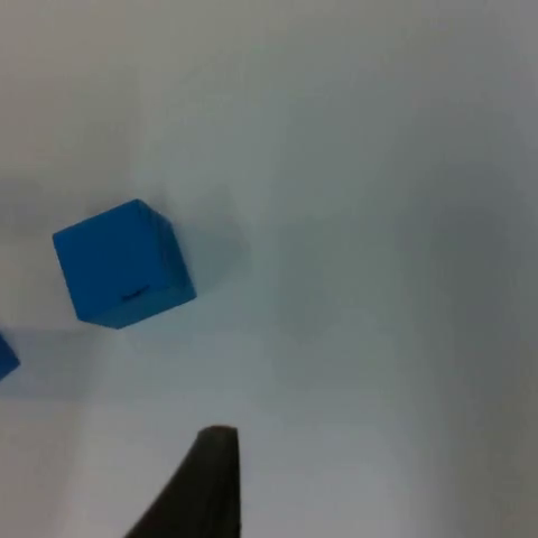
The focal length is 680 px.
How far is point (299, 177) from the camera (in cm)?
38.2
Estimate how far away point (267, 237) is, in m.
0.379
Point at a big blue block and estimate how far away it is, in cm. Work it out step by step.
Location: (123, 266)
Edge pixels: (103, 213), (142, 320)
Size in pixels = sqrt((142 - 103)^2 + (320 - 213)^2) = 114 px
Real size: about 6.2 cm
Distance = focal length * real size / size in pixels = 680 * 6.2 / 114 = 37.0 cm
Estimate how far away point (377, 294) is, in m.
0.362
